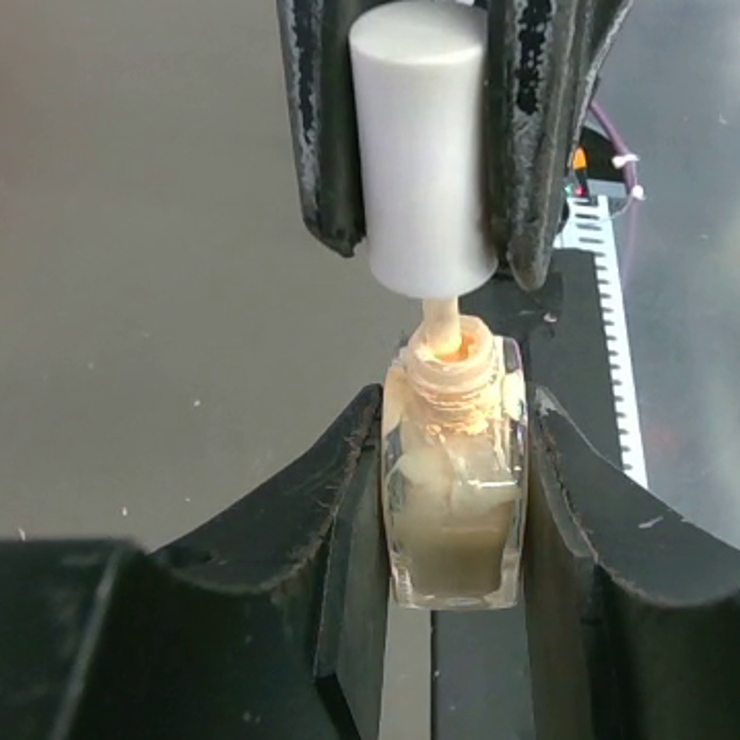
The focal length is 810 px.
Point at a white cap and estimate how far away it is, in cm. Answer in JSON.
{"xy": [415, 52], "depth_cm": 7.9}
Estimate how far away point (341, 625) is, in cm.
8.0
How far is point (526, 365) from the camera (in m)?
0.500
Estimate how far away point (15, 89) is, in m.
0.538
